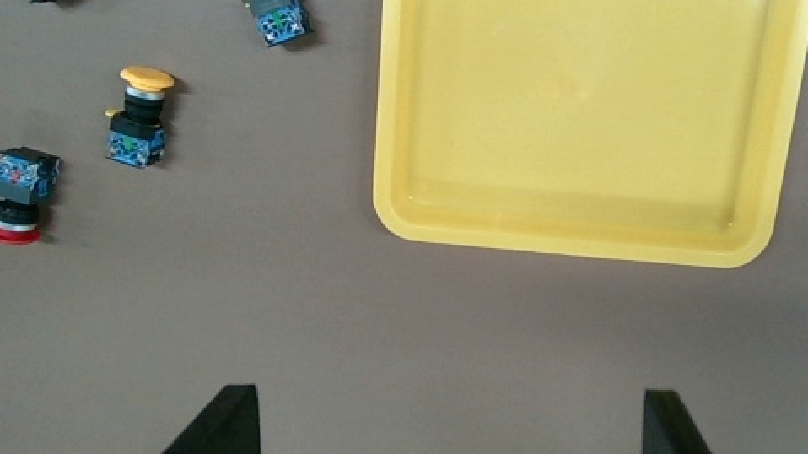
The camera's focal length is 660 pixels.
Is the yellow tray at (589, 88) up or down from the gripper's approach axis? up
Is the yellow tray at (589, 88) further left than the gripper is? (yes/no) no
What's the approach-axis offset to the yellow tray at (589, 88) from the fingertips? approximately 39 cm
